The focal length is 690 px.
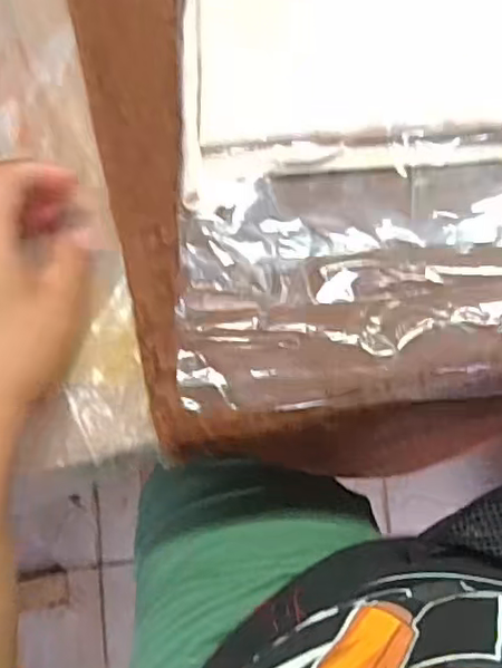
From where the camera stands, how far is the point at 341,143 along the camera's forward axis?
36.2 centimetres

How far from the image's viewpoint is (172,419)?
355 millimetres

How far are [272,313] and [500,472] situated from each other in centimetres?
68.8

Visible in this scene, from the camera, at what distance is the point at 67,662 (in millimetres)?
990

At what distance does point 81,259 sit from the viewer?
0.382m

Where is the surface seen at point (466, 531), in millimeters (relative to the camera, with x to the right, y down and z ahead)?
(118, 108, 355)

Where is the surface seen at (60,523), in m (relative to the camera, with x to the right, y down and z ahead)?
(-0.276, 0.286, 1.033)

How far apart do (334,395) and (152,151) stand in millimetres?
166

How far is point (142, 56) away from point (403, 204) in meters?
0.168

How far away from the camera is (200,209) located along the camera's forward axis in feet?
1.216

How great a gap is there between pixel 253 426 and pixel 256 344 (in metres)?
0.042

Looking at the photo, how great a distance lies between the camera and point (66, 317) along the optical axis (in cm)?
35.7

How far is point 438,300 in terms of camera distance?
1.122 ft

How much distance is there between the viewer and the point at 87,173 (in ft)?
1.324

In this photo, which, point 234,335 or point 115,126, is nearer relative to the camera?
point 234,335

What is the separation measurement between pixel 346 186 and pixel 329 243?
29 mm

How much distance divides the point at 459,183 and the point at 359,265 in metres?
0.064

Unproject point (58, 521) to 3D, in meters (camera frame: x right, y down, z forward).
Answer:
(-0.279, 0.283, 1.033)

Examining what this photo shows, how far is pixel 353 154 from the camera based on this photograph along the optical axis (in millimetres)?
360
